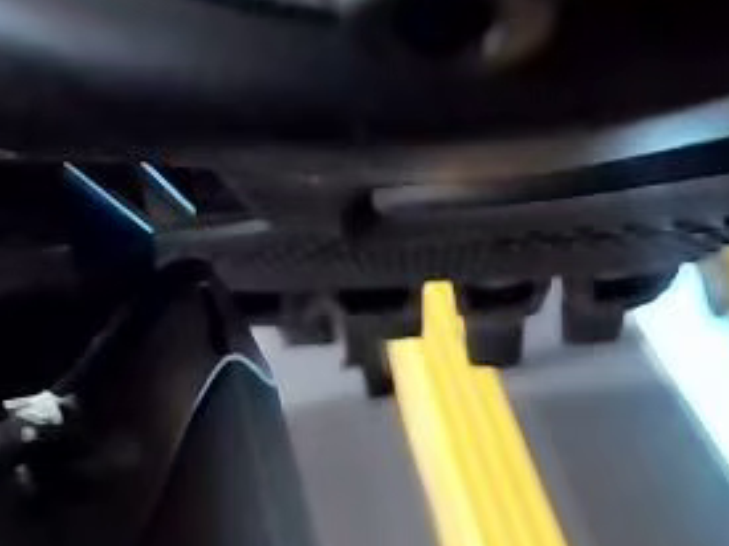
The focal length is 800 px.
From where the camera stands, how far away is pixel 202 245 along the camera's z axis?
0.263 ft

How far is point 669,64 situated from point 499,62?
11 millimetres

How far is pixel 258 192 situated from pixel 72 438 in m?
0.026

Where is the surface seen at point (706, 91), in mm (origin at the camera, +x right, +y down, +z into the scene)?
(23, -12, 58)

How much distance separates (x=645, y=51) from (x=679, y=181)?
0.017 metres

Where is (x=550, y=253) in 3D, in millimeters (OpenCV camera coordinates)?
(18, -2, 81)

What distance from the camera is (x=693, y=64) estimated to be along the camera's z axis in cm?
5.7

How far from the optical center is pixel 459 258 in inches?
3.23

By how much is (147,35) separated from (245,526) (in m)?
0.042

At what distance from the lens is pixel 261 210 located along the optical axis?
0.242 feet

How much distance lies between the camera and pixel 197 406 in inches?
2.77

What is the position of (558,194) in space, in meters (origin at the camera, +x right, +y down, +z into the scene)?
(0.017, -0.007, 0.072)

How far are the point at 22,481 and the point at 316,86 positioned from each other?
0.034 m

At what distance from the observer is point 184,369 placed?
71 millimetres

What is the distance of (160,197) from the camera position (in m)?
0.077

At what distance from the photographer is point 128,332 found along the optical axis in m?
0.068

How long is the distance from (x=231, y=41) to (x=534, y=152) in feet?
0.074

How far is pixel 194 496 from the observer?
2.59 inches
